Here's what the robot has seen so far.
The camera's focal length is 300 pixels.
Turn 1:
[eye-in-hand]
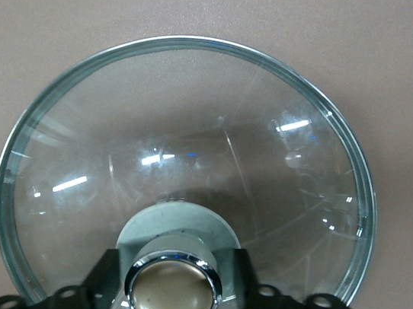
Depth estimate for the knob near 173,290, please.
13.5 cm
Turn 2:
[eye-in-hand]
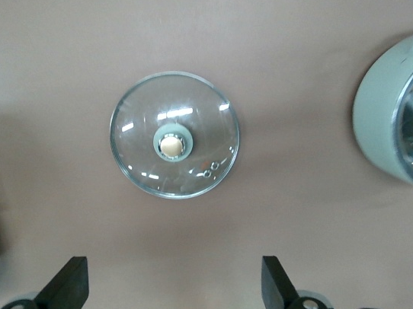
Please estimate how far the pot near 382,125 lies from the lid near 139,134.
39.5 cm
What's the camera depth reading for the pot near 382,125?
43.6 cm
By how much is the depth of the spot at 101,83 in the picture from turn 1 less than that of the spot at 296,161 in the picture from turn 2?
39.0 cm
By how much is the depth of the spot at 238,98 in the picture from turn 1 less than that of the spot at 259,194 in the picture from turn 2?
40.6 cm
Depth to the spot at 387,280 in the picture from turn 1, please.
19.9 cm
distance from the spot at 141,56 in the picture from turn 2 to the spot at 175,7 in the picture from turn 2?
9.8 cm
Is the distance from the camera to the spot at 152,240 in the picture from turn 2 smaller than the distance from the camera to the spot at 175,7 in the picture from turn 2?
no
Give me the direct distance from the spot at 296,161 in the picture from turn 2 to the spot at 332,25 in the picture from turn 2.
23.8 cm
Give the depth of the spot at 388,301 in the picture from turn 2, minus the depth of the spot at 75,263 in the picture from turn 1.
44.8 cm
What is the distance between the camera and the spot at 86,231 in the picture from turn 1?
19.2 cm
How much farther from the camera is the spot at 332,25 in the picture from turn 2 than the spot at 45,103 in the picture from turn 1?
32.4 cm
